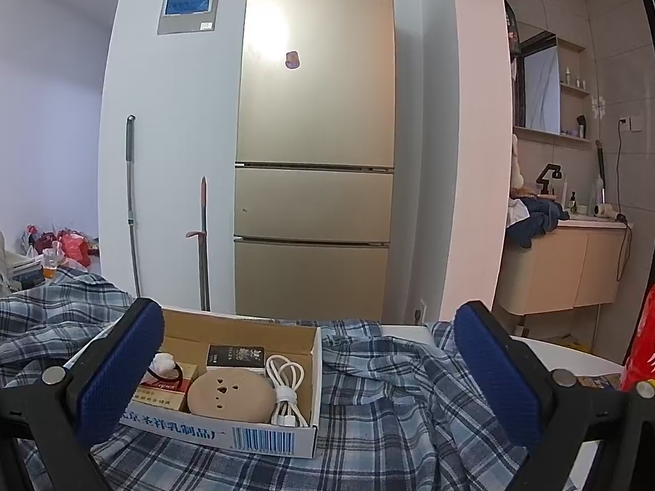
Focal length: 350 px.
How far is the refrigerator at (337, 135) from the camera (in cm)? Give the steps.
True span ≈ 51.4 cm
Edge pixels: (237, 132), (394, 137)
Span in the image = √((394 - 237)² + (137 - 132)²) = 157 px
Depth = focal length · true span / span in the image = 350 · 51.4 / 157 = 114.6 cm
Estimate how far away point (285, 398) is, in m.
0.285
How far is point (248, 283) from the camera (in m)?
1.164
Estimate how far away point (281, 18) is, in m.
1.071
